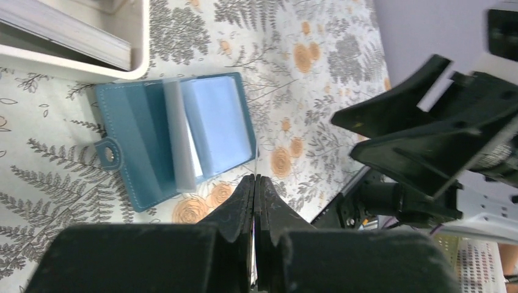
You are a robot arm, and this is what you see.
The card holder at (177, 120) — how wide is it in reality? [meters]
~0.101 m.
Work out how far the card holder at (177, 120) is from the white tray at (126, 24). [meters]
~0.080 m.
